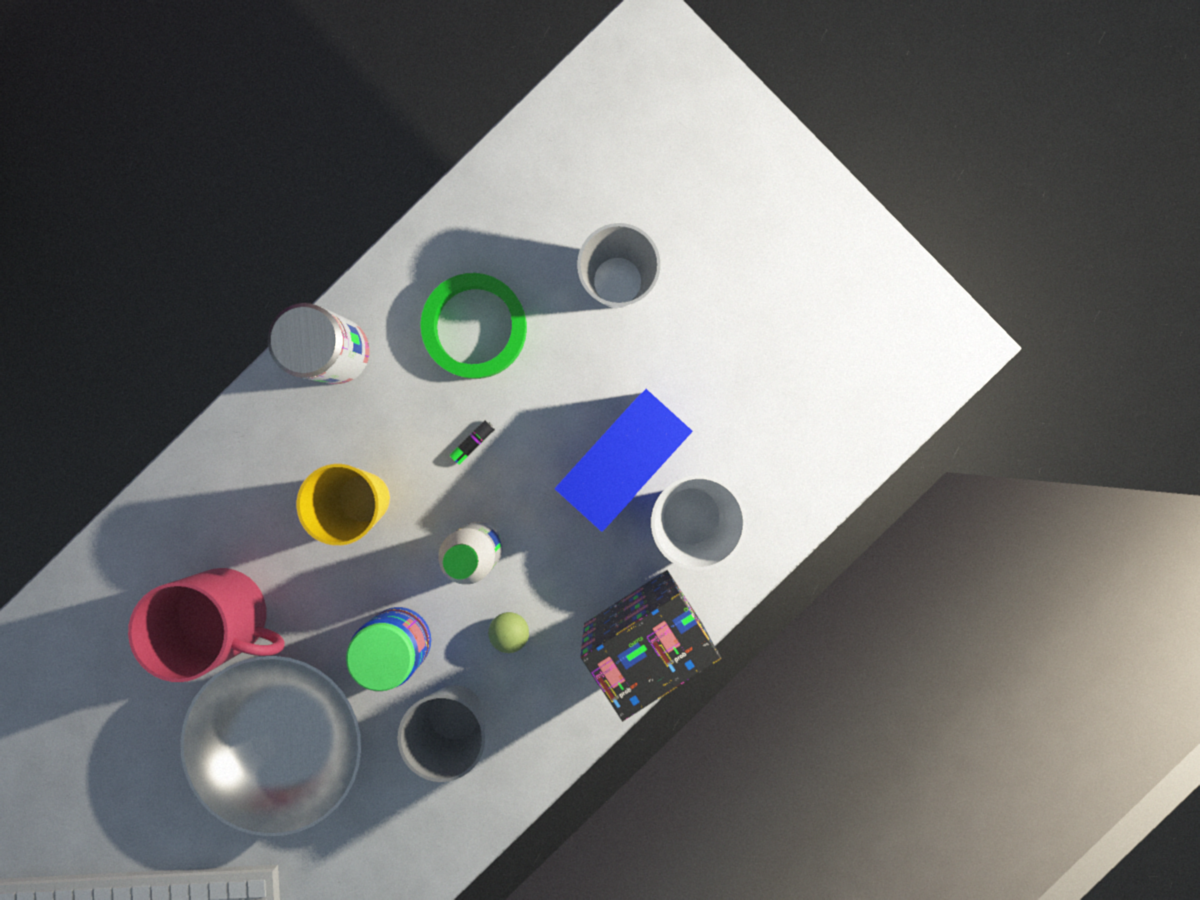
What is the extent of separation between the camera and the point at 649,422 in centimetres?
99.7

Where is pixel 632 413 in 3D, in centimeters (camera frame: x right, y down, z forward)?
(3.0, -3.3, 99.7)

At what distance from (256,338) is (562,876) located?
995mm

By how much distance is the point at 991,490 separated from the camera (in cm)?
155.5

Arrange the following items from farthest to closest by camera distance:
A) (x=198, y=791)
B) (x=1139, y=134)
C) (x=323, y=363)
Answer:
(x=1139, y=134)
(x=198, y=791)
(x=323, y=363)

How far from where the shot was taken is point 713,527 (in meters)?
1.08

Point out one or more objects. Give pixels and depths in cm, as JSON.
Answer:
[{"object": "mug", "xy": [194, 625], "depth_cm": 108.7}, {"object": "can", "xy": [317, 344], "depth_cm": 96.6}]

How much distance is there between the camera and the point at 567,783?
1091mm

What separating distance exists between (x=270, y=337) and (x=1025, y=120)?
1.38 meters

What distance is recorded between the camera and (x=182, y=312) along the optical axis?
1.82 m

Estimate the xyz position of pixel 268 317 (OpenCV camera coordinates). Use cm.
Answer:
(-55.2, -22.0, 182.4)

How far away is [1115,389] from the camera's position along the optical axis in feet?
5.97

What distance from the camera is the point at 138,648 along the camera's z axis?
0.99 meters

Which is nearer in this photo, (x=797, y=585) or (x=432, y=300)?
(x=432, y=300)

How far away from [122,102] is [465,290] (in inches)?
42.29

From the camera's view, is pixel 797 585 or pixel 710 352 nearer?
pixel 710 352

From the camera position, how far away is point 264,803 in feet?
3.51

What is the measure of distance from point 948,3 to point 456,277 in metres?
1.19
